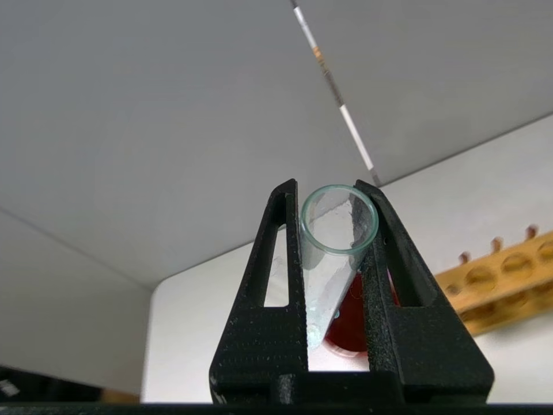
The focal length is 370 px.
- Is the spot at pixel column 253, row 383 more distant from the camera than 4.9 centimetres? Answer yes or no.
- Yes.
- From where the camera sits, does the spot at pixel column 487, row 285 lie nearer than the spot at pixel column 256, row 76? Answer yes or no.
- Yes.
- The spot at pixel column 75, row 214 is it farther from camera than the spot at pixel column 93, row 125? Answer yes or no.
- Yes.
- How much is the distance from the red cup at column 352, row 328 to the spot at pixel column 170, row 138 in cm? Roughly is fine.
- 28 centimetres.
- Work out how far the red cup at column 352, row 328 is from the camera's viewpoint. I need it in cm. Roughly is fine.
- 37 centimetres.
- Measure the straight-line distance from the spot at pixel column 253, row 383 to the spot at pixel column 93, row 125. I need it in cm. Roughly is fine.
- 38 centimetres.
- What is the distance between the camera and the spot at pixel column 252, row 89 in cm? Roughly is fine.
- 37 centimetres.
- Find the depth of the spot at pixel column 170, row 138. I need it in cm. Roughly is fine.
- 41 centimetres.
